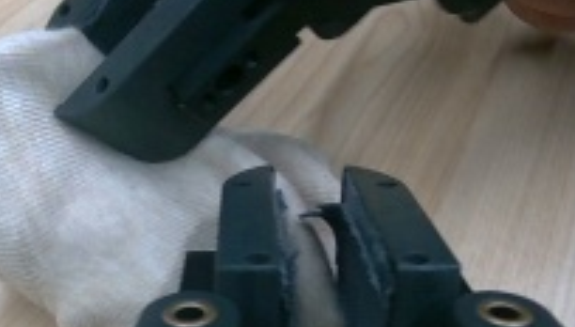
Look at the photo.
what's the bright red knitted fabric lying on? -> The knitted fabric is actually off-white, not red, and it's on a light wood-grain surface.
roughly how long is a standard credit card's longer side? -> About 8.6 cm
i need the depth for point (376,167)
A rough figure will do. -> Estimated at 158 mm.
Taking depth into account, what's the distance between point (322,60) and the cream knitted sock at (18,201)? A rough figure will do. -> I'd say 109 mm.
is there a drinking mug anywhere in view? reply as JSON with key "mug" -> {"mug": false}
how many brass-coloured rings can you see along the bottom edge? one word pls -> Two
